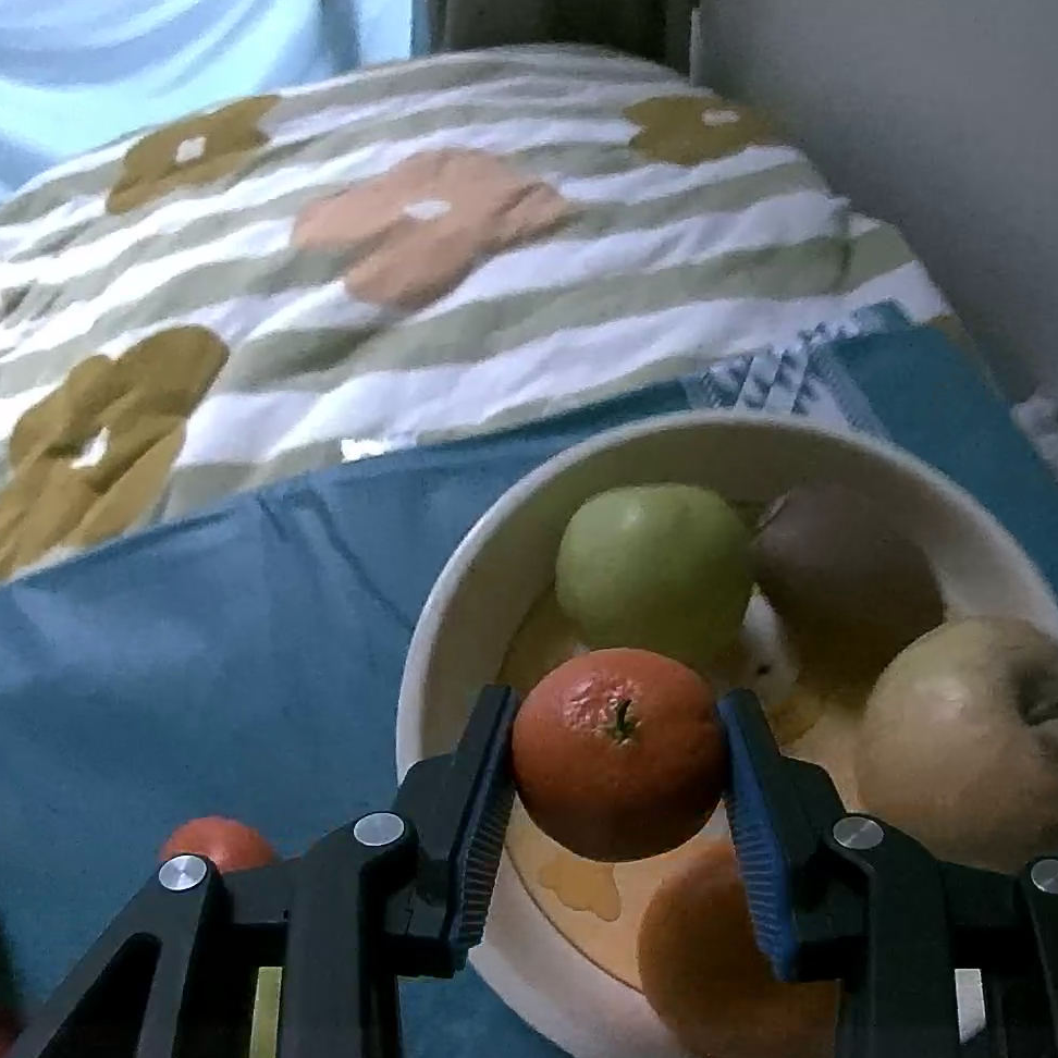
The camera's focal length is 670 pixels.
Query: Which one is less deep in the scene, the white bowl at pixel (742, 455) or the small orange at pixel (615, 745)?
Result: the small orange
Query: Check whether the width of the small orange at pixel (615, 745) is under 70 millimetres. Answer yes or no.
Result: yes
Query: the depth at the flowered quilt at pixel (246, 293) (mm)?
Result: 538 millimetres
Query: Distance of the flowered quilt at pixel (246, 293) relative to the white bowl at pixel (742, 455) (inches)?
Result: 21.7 inches
